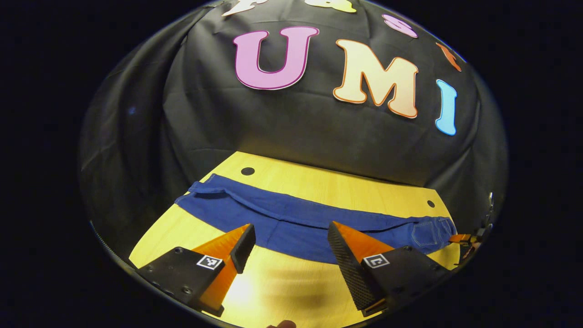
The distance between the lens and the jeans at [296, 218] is 37.4 cm.
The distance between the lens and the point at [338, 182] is 53.7 cm.
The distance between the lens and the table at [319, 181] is 53.7 cm.
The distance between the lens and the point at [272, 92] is 44.8 cm.
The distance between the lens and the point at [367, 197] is 46.9 cm.
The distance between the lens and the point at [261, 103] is 48.4 cm.
